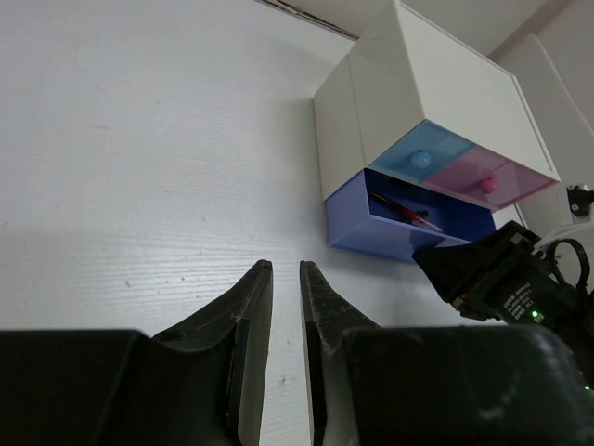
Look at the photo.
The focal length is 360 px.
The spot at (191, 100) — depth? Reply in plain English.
The spot at (191, 100) sits about 393 millimetres away.
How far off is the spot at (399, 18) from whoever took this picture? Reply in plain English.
Somewhere near 366 millimetres.
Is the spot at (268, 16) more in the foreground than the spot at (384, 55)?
No.
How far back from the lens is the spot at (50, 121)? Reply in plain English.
Its depth is about 305 millimetres.
